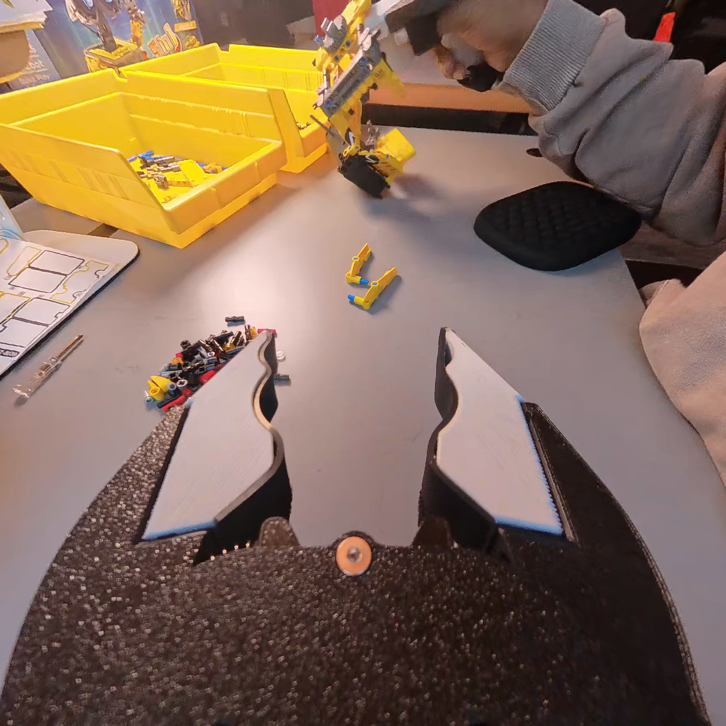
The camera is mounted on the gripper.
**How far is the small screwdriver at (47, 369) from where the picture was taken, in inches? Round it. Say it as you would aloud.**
Ten inches.

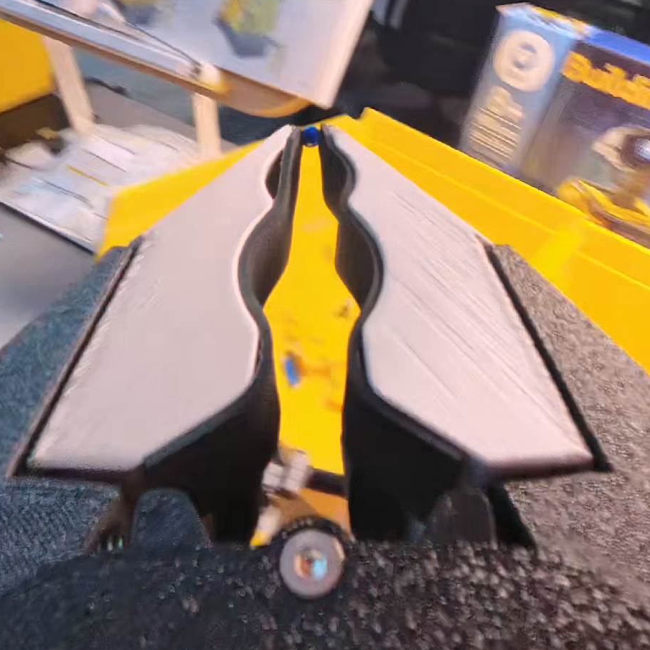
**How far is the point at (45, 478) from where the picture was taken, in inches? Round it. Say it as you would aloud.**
Three inches.

